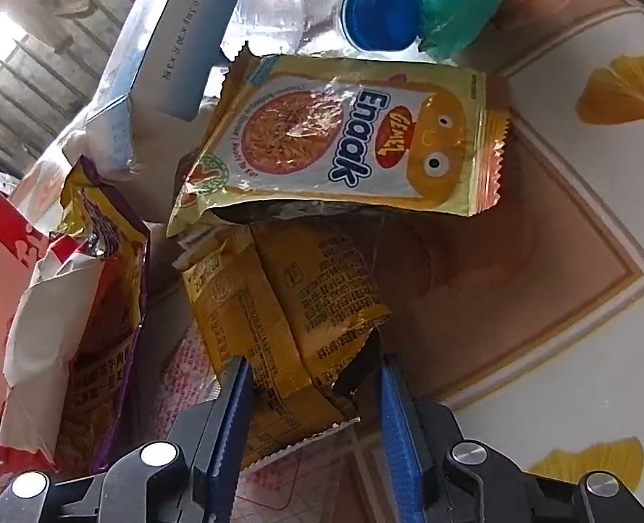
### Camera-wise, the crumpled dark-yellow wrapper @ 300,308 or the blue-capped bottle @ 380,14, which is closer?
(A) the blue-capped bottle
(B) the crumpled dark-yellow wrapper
B

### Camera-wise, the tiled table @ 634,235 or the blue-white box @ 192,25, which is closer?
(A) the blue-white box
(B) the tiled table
B

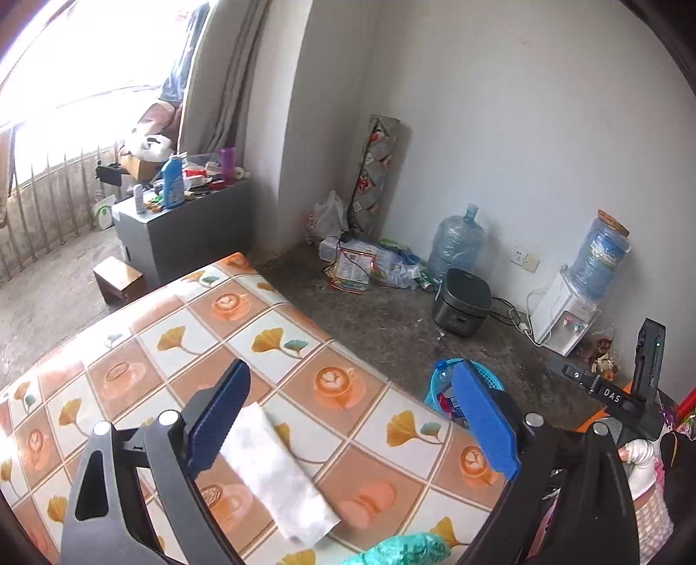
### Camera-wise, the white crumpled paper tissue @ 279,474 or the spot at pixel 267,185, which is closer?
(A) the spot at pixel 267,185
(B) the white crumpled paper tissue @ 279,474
B

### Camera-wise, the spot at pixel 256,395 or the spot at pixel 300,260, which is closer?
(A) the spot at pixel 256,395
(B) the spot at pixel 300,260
A

